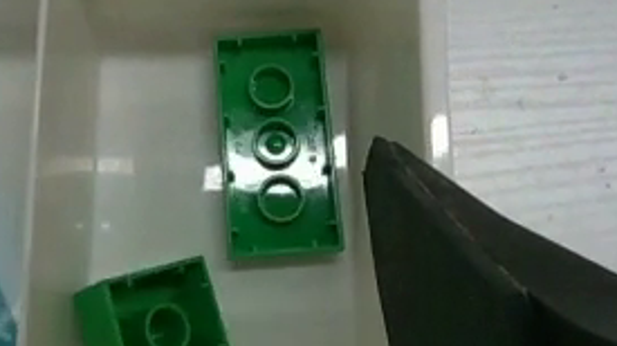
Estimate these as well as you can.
[request] If the green lego at column 151, row 326 slid into the green brick at column 281, row 201, which way would the green brick at column 281, row 201 get knocked from the camera's view, right or left?
[reply] right
[request] To check whether a tray fits between them, you run a ruler from the green brick at column 281, row 201 toward the green lego at column 151, row 326. Which way in the picture does it point, left or right?
[reply] left
